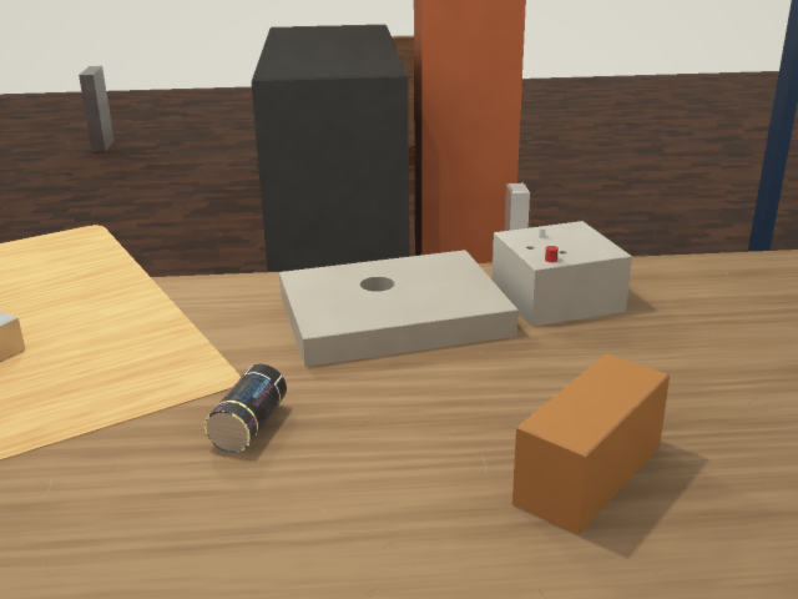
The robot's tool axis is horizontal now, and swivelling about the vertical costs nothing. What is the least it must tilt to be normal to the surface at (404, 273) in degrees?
90 deg.

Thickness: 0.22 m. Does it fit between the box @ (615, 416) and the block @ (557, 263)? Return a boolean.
False

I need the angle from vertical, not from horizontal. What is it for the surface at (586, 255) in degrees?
89 deg.

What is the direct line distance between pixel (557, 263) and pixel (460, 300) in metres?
0.07 m.

